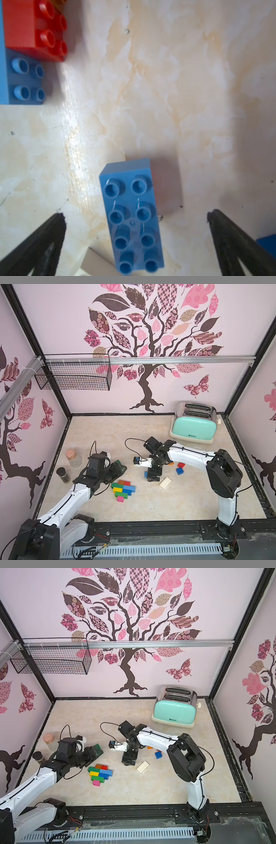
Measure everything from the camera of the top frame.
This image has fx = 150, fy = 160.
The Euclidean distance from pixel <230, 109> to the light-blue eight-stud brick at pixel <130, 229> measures 4.3 inches.
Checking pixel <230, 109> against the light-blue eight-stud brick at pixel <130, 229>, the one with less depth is the light-blue eight-stud brick at pixel <130, 229>.
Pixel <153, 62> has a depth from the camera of 4.6 inches.
